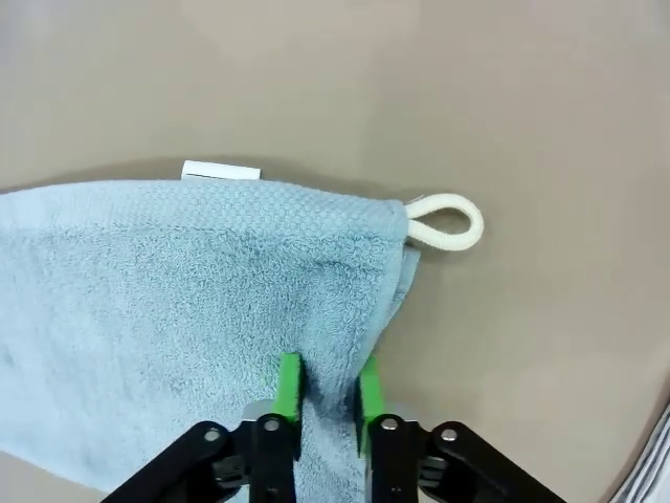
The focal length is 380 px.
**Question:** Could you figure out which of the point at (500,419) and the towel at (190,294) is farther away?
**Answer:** point at (500,419)

